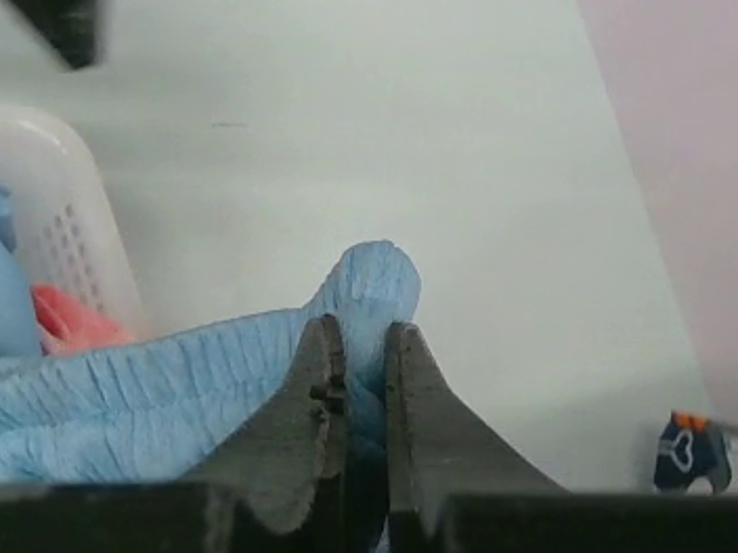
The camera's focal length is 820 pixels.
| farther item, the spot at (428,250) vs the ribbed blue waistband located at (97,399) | spot at (428,250) |
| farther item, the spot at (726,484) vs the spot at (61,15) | spot at (726,484) |
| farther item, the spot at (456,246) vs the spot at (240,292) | spot at (456,246) |
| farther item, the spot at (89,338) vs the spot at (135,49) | spot at (135,49) |
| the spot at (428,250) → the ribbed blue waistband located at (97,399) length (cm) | 43.1 |
